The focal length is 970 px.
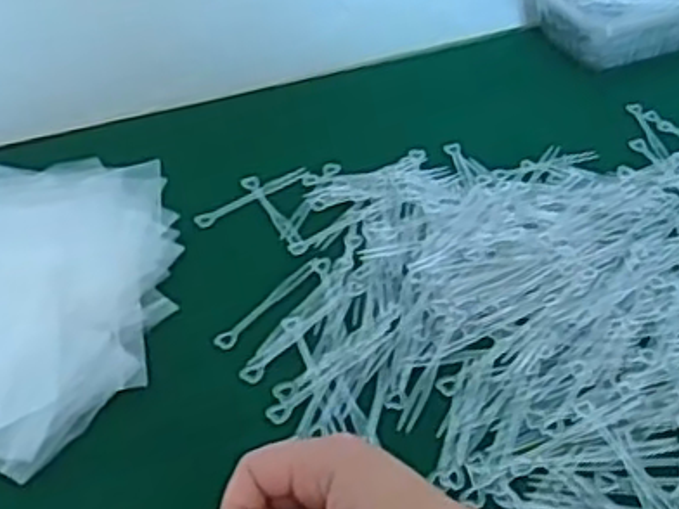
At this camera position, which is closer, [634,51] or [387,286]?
[387,286]

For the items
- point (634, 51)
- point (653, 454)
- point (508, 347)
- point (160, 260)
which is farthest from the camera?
point (634, 51)

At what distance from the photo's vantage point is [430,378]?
529 millimetres

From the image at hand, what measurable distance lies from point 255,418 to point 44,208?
204 millimetres

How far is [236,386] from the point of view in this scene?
0.535 metres

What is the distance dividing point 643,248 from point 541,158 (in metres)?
0.115

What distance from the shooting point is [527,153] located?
68.0 centimetres

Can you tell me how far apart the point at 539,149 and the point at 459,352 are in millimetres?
206

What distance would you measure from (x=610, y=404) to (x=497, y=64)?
1.237 feet

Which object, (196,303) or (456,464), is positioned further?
(196,303)

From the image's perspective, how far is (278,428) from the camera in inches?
20.20

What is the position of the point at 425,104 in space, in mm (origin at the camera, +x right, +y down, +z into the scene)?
(65, -114, 737)

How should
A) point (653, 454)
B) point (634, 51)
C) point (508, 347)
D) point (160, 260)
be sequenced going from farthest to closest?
point (634, 51), point (160, 260), point (508, 347), point (653, 454)

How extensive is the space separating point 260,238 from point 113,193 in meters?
0.094

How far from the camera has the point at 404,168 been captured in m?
0.665

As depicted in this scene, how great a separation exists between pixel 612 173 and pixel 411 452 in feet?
0.869

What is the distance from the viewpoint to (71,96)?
745mm

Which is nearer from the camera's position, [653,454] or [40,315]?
[653,454]

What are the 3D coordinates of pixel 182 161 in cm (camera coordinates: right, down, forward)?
(-10.6, -6.4, 68.3)

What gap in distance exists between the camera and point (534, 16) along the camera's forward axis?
0.804 m

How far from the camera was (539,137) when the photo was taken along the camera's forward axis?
69.4 cm

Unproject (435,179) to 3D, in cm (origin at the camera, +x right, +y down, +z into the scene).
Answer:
(6.5, -5.1, 65.3)

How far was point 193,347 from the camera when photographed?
55.8 centimetres
